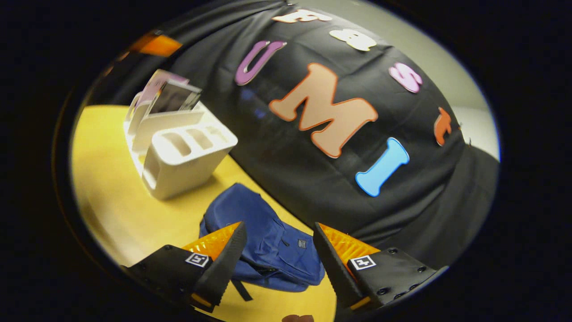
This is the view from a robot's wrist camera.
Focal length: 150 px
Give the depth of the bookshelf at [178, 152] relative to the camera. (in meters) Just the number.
0.295
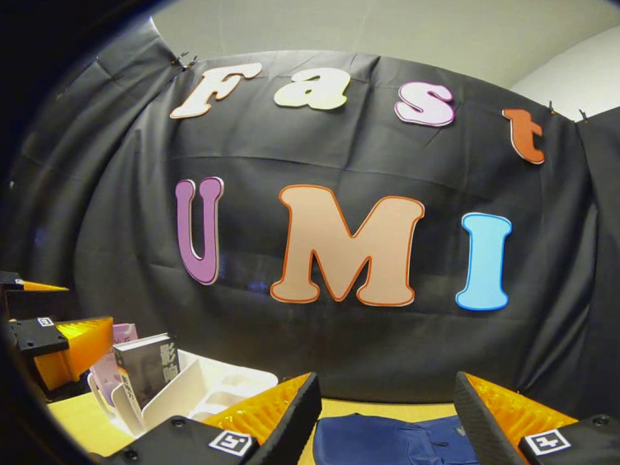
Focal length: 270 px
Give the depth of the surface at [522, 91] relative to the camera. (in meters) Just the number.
0.916
